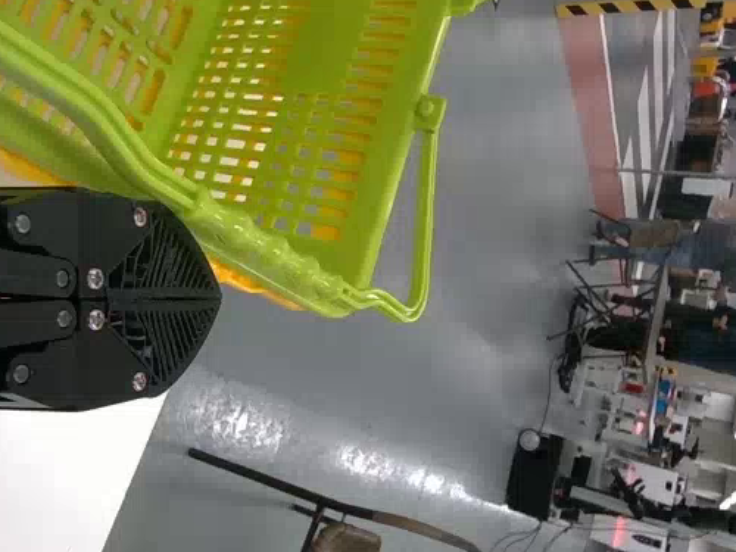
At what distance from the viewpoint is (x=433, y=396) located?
8.839ft

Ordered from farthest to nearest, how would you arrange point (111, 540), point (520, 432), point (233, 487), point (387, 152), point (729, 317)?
point (729, 317)
point (520, 432)
point (233, 487)
point (111, 540)
point (387, 152)

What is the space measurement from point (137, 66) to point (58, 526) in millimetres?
328

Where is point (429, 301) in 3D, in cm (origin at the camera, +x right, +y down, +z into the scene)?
(26.8, 11.1, 252.8)

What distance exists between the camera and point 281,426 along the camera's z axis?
175.4 cm

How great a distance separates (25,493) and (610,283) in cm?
579.8

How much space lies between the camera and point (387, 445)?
2370mm

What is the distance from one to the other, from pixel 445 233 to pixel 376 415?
2.826 feet

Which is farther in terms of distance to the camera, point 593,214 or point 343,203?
point 593,214

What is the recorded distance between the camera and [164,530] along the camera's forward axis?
4.645 ft

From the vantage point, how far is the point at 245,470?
54.70 inches

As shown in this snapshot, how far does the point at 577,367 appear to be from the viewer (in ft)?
17.393

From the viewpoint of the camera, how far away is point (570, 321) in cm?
499.6

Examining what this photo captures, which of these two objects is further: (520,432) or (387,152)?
(520,432)

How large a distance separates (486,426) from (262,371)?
214.8 cm

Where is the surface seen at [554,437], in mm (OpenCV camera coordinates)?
(1335, 1165, 4065)

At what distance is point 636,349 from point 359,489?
3.657 meters

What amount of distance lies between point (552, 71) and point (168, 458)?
3.250 m

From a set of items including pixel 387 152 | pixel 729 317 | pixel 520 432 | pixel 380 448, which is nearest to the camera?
pixel 387 152

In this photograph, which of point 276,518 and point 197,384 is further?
point 276,518

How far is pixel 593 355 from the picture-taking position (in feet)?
17.804

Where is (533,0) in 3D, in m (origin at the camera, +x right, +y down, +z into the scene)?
(0.901, -1.500, 3.152)

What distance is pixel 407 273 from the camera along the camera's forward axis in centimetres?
230.8
